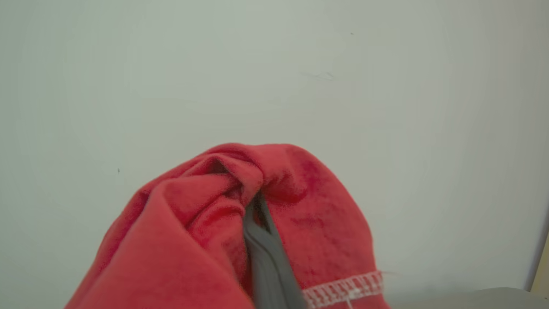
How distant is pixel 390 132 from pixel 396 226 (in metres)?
0.245

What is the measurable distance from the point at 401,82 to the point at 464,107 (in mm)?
207

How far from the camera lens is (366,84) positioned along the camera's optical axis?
637mm

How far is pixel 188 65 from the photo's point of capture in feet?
1.696

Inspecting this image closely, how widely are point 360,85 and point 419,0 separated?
9.49 inches

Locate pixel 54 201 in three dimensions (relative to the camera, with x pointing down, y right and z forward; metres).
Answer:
(0.090, -0.425, 0.455)

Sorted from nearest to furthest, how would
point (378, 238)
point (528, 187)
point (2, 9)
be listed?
point (2, 9), point (378, 238), point (528, 187)

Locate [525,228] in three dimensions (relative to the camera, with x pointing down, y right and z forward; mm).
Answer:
(235, 799, 876)

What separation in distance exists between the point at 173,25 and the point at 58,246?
1.605 ft

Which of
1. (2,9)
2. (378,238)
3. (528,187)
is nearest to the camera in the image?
(2,9)

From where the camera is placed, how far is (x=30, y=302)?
44.8cm

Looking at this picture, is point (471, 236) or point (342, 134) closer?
point (342, 134)

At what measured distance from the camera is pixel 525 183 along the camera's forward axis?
84.5 cm

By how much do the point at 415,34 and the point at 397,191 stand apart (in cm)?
37.3

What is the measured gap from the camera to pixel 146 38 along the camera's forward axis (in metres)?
0.490

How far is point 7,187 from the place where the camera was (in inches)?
16.77

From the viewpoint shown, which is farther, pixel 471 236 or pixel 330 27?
pixel 471 236

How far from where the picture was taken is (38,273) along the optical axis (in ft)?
1.479

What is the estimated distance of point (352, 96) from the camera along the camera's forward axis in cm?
62.9

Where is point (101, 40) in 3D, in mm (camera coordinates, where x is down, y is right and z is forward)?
(-212, -318, 465)

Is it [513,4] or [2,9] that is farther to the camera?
[513,4]

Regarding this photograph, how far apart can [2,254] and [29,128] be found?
253 mm

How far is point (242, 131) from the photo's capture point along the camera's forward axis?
561mm
